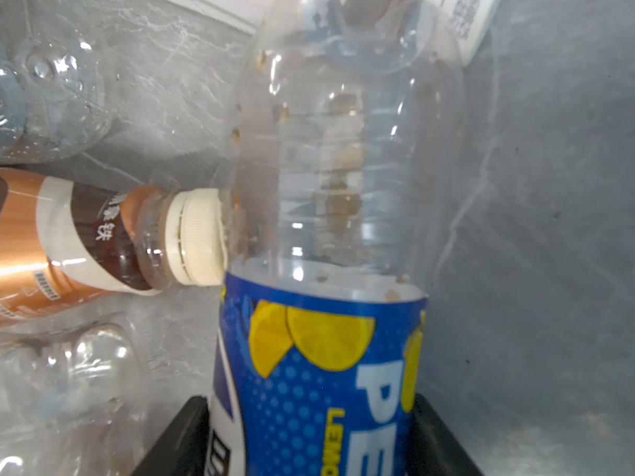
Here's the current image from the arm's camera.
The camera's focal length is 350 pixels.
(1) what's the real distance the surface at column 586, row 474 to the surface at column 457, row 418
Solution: 3.7 cm
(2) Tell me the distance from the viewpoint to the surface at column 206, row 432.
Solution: 9.3 cm
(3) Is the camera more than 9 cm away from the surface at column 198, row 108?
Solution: yes
